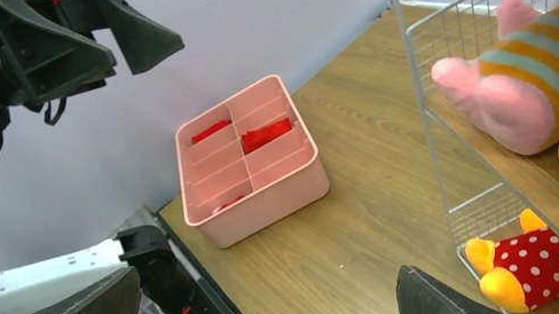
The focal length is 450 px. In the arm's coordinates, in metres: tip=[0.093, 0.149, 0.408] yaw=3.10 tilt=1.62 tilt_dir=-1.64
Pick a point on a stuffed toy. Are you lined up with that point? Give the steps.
Stuffed toy: at (529, 89)
Where the gripper would land if lowered straight down: below the image
Error right in the image ≈ 0.129 m
Error up in the image ≈ 0.143 m
Image right, in the arm's axes = (cos(yaw), sin(yaw)) = (cos(3.10), sin(3.10)) = (-0.999, 0.042)
Image up, in the arm's axes = (-sin(yaw), cos(yaw)) = (-0.042, -0.999)
Move = error right × image right + error up × image up = 0.129 × (-0.999, 0.042) + 0.143 × (-0.042, -0.999) = (-0.135, -0.137) m
Target = tip + move = (0.093, 0.149) + (-0.135, -0.137) = (-0.042, 0.012) m
Distance to move = √((-0.135)² + (-0.137)²) = 0.192 m
Lined up (within 0.02 m)? 0.192 ≥ 0.02, so no
